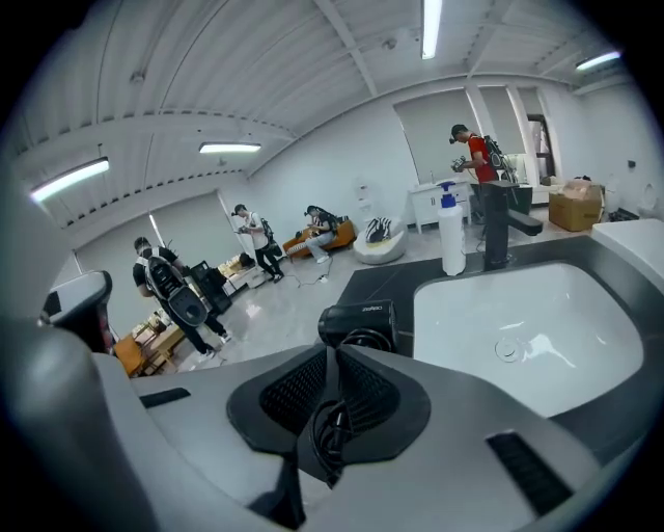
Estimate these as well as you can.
Which lies at the greater depth: pixel (411, 167) or pixel (215, 257)? Tell me briefly.
Measured from the camera, the farther of pixel (411, 167) and pixel (215, 257) is pixel (215, 257).
Measure how far pixel (283, 317) and pixel (355, 184) are from each other. Round it. Tell me briefly.
Taking depth into account, pixel (283, 317) and pixel (355, 184) are 9 ft apart.
Say how far pixel (249, 347) is from pixel (411, 167). Round it. Tell me briefly.
Measured point to point, pixel (249, 347) and pixel (411, 167) are 13 ft apart.
I want to know how far pixel (359, 167) is from pixel (200, 195). Round it. Tell me briefly.
Going straight from pixel (359, 167) to pixel (200, 195) covers 12 ft.
Estimate how far from the lens pixel (355, 184) is. Round it. Tell me briefly.
Pixel (355, 184) is at a depth of 9 ft.
Need depth of pixel (359, 167) from the camera. Round it. Tell me briefly.
The camera sees pixel (359, 167) at a depth of 9 ft.
